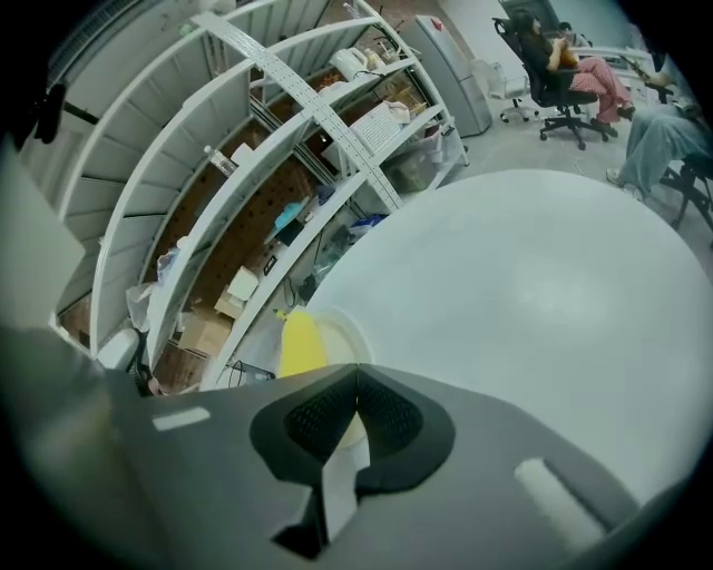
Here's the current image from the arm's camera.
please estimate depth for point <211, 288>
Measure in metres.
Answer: The camera is 1.118 m from point <211, 288>.
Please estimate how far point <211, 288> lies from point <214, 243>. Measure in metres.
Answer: My estimate is 0.403 m.
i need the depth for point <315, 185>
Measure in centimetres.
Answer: Estimated at 125.7 cm.
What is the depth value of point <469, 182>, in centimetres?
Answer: Roughly 18.0 cm from the viewpoint.
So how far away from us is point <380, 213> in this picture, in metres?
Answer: The camera is 1.278 m from point <380, 213>.
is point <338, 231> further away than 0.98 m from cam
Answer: yes
